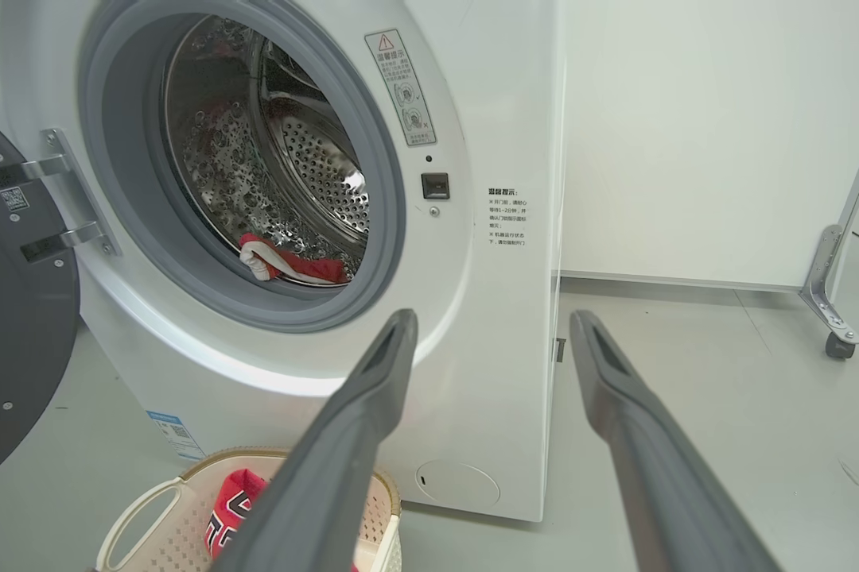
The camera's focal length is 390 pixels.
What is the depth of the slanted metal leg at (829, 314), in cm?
83.1
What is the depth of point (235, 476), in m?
0.48
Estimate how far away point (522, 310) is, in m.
0.34
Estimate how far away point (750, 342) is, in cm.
85.6
